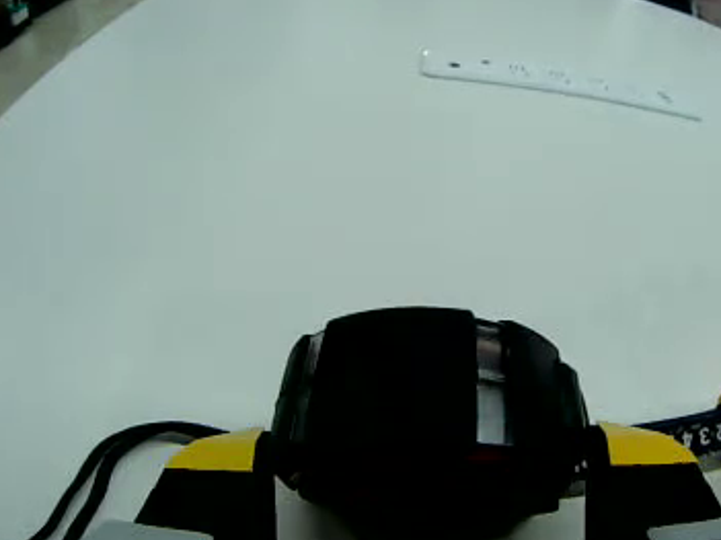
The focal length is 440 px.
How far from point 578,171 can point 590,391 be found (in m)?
0.163

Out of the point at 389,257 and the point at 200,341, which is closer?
the point at 200,341

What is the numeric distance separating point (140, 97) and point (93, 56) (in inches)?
7.04

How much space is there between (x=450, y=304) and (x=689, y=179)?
235 millimetres

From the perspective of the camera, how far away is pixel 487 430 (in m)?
0.078

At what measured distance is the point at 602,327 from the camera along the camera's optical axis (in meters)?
0.188

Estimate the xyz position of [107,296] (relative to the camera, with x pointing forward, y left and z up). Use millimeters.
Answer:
(204, 135, -17)

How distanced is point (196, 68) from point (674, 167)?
0.431 metres

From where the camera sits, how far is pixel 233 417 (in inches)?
6.61

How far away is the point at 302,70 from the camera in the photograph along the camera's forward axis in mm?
350

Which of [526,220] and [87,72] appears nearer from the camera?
[526,220]

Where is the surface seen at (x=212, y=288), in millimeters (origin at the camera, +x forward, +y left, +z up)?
(208, 73, -10)

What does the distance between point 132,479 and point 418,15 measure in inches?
20.36

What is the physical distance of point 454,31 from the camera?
16.59 inches

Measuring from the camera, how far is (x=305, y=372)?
3.92 inches

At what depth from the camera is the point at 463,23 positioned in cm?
44.0

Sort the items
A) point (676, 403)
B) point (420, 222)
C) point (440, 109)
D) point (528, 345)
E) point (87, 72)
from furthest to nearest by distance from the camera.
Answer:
1. point (87, 72)
2. point (440, 109)
3. point (420, 222)
4. point (676, 403)
5. point (528, 345)

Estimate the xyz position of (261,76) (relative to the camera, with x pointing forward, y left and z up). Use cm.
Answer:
(34.3, 9.1, 16.0)

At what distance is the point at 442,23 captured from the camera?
43.6 cm

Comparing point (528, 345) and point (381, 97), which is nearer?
point (528, 345)

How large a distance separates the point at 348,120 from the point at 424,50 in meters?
0.151

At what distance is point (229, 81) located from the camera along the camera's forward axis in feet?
1.117

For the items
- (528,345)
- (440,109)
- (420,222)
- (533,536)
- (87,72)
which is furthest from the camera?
(87,72)
